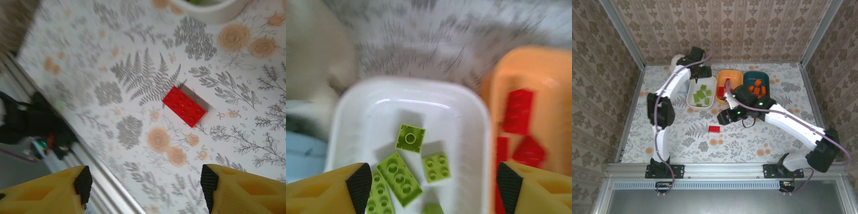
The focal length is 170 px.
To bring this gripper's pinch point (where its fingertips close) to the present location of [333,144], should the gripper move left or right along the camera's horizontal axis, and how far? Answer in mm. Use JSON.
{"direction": "left", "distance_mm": 97}

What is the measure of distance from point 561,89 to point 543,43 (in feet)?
0.273

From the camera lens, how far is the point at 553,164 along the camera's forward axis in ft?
0.865

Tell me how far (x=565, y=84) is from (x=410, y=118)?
23.4 centimetres

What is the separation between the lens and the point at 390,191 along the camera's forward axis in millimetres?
225

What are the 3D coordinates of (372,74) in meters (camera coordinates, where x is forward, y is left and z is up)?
(0.240, 0.081, 0.046)

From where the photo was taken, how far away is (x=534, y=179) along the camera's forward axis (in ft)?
0.225

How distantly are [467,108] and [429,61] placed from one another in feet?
0.309

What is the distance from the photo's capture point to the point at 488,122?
7.40 inches

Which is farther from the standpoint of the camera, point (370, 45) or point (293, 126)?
point (370, 45)

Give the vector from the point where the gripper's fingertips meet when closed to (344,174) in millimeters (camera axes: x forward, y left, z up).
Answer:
(-17, 40, 5)

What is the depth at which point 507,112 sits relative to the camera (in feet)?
0.824

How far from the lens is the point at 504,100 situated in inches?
10.32

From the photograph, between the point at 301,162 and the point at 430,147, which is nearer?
the point at 301,162

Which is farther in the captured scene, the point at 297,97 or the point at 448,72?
the point at 448,72

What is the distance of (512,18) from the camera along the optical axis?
11.12 inches

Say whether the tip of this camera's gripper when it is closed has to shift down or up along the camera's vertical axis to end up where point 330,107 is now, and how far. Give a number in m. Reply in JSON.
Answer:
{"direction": "up", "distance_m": 0.034}

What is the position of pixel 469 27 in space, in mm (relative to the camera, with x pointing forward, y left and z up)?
(269, -60, 124)

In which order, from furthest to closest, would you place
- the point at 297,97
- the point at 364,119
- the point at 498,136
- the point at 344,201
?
the point at 498,136 → the point at 364,119 → the point at 297,97 → the point at 344,201

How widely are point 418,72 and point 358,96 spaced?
9.2cm

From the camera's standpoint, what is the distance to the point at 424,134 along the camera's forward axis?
0.218m

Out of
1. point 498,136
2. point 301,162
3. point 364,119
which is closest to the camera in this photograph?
point 301,162

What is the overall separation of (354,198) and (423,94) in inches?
6.28

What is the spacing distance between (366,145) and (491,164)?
0.508 feet

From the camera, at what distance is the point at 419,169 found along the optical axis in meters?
0.234

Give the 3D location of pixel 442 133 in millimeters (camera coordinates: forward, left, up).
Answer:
(242, -17, -36)

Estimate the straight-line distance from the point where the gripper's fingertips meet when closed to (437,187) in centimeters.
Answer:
16.0
